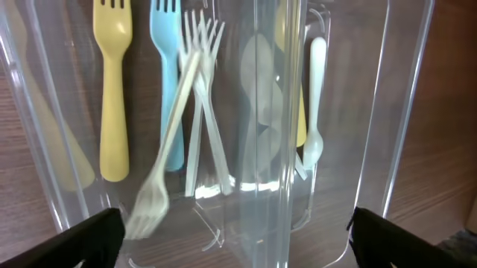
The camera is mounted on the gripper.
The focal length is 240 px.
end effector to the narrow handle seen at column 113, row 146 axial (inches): 4.0
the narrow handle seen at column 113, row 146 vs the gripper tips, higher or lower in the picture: higher
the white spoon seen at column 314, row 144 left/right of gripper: right
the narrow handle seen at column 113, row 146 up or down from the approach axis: down
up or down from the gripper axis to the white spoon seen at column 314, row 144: down
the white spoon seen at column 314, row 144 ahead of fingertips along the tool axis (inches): 7.8
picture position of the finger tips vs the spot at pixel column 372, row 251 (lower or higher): higher
